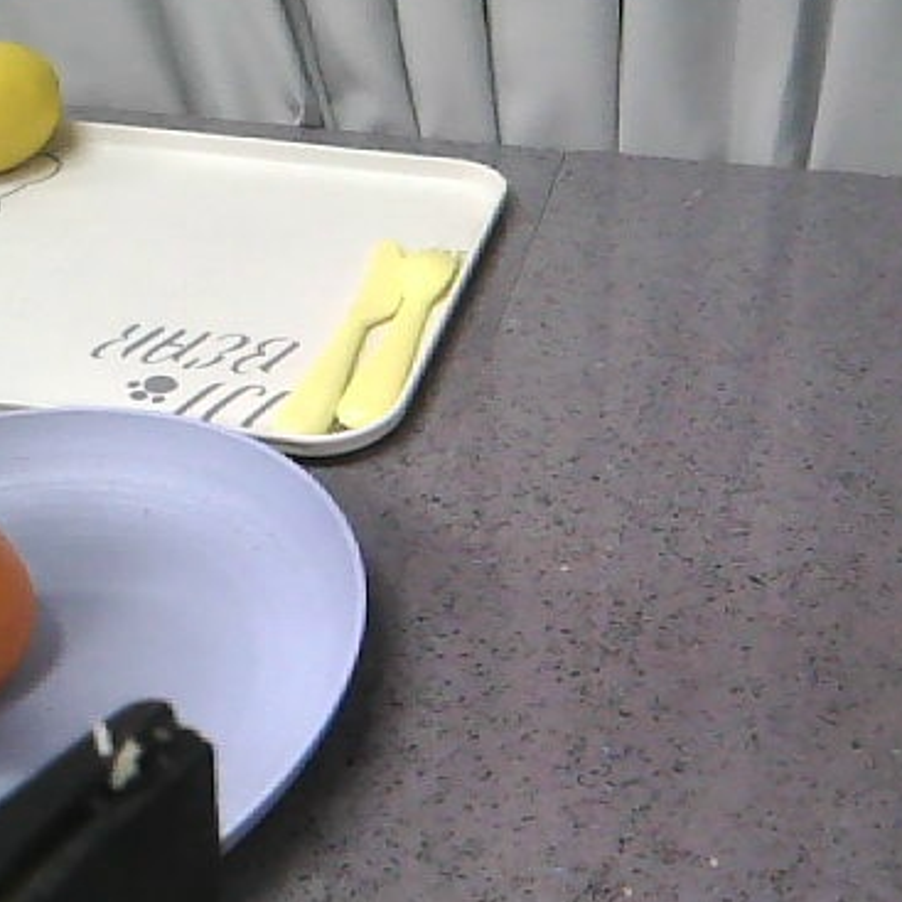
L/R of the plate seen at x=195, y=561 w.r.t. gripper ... left
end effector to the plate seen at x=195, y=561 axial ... 27.8 cm
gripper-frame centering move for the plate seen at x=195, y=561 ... left: 13.5 cm, then down: 11.3 cm
